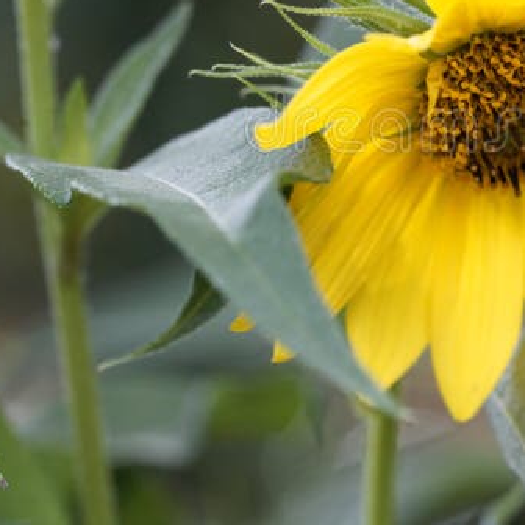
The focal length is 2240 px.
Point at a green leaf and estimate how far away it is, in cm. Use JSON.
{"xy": [230, 228], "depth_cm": 25.8}
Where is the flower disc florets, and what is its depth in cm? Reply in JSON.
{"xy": [507, 108], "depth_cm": 31.2}
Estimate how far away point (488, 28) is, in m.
0.304
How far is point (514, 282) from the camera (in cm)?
29.7
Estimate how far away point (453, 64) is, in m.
0.307
